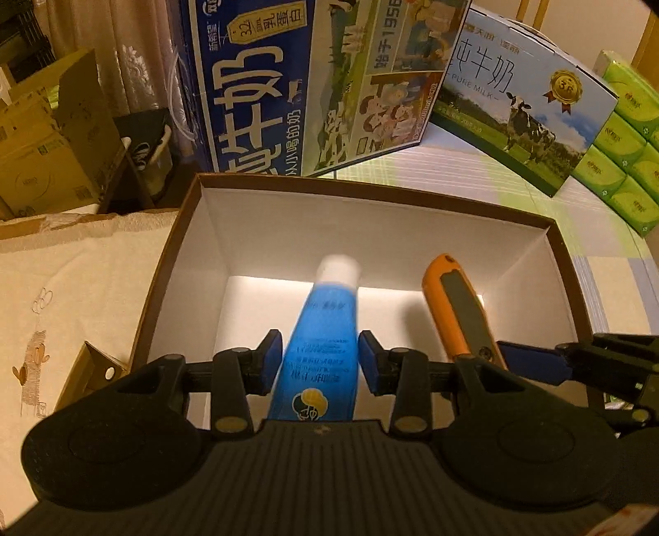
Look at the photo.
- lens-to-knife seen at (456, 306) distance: 0.162 metres
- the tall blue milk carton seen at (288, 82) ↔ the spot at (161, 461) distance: 0.244 metres
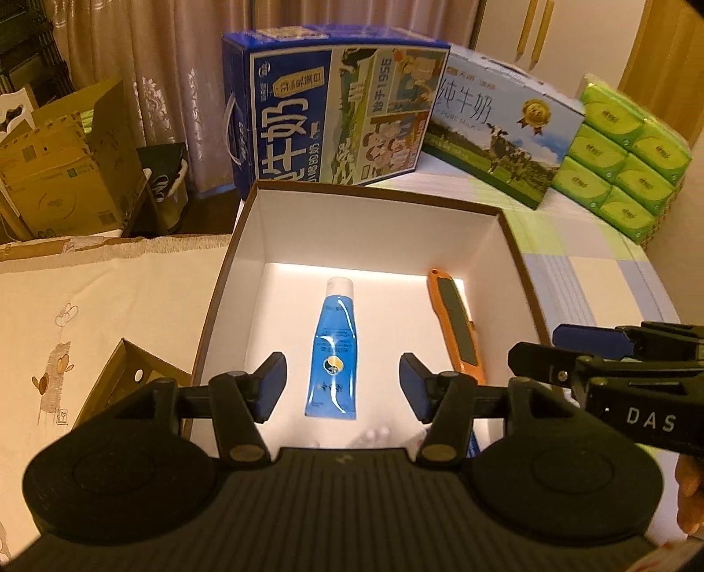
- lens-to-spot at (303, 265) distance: 0.374 metres
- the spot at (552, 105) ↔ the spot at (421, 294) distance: 0.353 metres
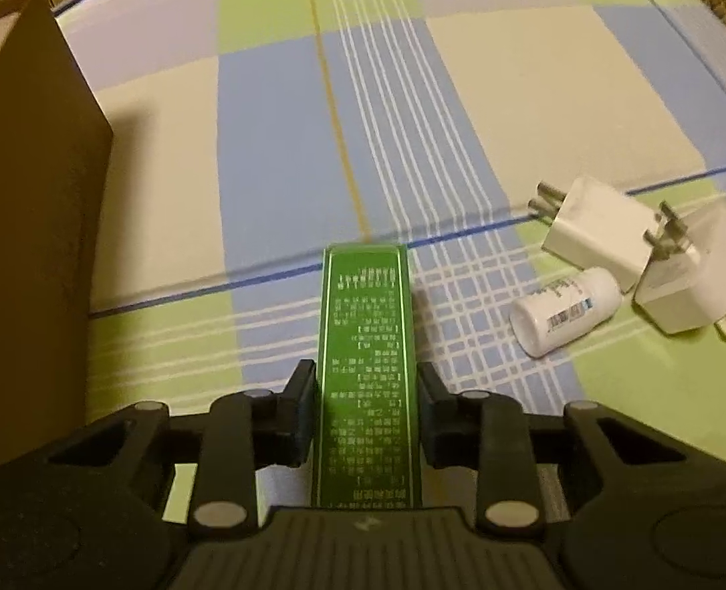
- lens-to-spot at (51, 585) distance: 0.043 metres
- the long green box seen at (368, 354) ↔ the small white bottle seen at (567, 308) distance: 0.096 metres
